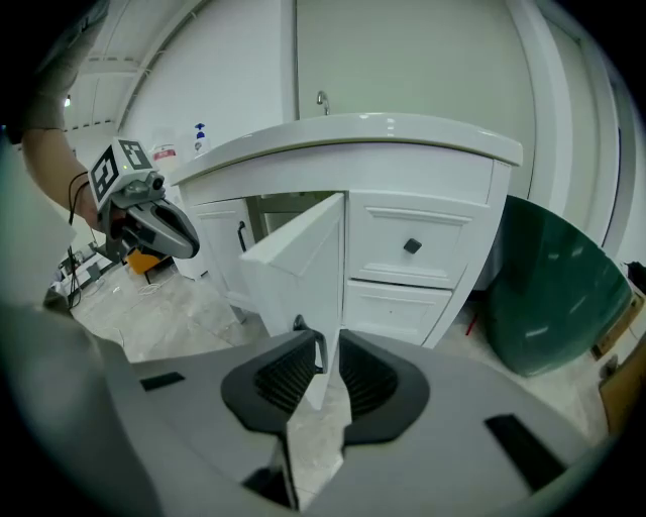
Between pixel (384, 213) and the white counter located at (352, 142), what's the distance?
~14.9 centimetres.

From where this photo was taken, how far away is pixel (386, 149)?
~23.6 centimetres.

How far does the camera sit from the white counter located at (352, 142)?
~24.6 centimetres.

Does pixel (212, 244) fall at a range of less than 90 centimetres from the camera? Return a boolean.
True

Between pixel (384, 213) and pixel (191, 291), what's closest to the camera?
Pixel (384, 213).

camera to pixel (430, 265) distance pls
~30.9 centimetres.

